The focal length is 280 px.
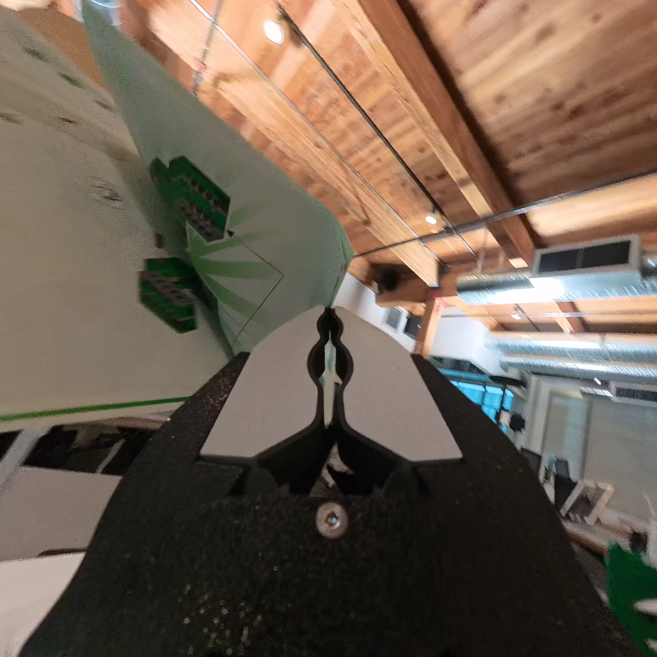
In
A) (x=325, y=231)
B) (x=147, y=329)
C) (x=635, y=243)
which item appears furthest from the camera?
(x=635, y=243)

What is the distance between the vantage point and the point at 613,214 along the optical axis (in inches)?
105.34

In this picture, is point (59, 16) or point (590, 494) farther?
point (590, 494)

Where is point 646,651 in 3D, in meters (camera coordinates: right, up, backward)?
(0.324, -0.329, -0.281)

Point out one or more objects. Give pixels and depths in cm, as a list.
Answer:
- blurred instruction booklet [199,199]: 15.4 cm
- open instruction booklet [267,212]: 14.4 cm

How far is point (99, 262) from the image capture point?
0.493 ft

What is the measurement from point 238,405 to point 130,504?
0.03 metres

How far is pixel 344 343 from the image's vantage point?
100mm

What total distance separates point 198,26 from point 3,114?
3.29 metres

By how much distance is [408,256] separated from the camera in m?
3.89

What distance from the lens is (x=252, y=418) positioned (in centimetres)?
7.2

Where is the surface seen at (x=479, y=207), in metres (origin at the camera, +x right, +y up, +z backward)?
(1.457, 1.167, -2.658)

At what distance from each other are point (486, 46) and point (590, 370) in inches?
195.45

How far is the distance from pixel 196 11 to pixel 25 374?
11.393ft

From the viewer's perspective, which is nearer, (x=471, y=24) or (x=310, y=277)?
(x=310, y=277)

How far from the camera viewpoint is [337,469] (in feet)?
0.77

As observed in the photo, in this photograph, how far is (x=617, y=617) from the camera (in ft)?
1.49

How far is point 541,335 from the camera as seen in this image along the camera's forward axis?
454.7 centimetres
